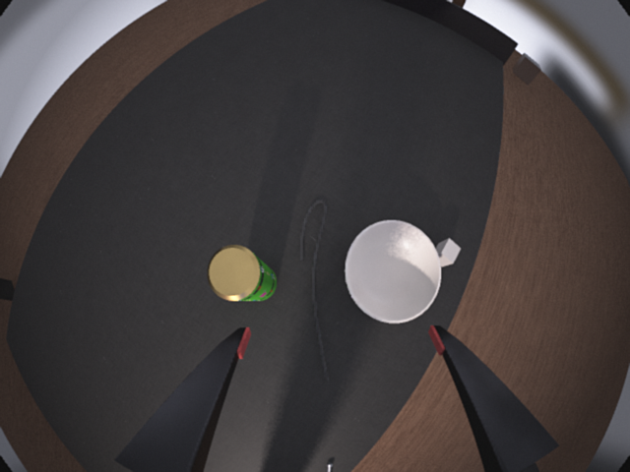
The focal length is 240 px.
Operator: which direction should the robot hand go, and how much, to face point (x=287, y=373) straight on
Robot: 5.8 cm to the left and 20.1 cm down
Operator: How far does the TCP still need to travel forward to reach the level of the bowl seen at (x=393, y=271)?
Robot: 21.1 cm
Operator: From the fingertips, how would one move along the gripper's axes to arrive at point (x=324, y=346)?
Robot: 0.7 cm to the left, 16.9 cm down and 14.4 cm forward
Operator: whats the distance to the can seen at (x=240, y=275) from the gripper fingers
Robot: 12.1 cm
